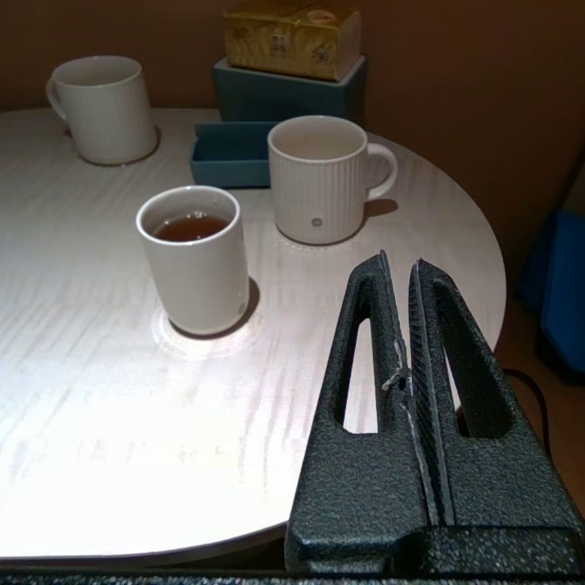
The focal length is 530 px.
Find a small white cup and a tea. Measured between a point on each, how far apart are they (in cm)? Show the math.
Small white cup: pixel (197, 266), depth ≈ 37.5 cm
Tea: pixel (187, 228), depth ≈ 39.0 cm
Difference across the image ≈ 3.2 cm
Depth difference = 39.0 - 37.5 = 1.5 cm
Total distance = √(difference across the image² + depth difference²) = √(3.2² + 1.5²) = 3.5 cm
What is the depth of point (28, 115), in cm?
72.1
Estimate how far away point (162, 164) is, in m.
0.633
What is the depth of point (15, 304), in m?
0.456
